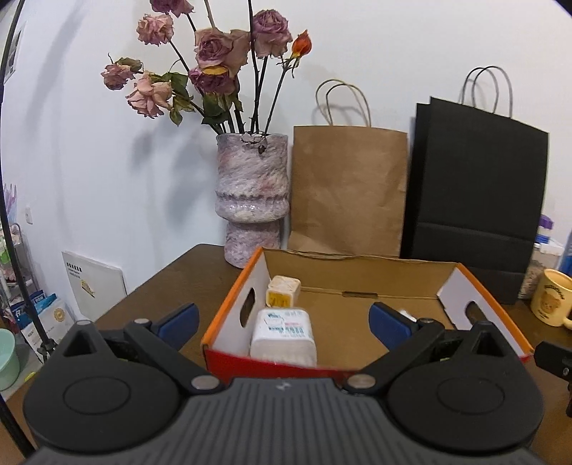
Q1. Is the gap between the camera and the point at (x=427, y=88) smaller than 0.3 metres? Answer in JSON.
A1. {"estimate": false}

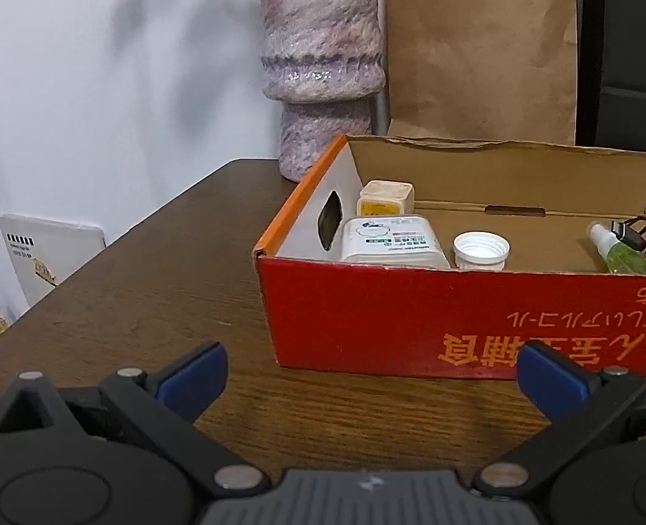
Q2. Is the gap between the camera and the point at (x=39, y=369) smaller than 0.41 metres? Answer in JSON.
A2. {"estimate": true}

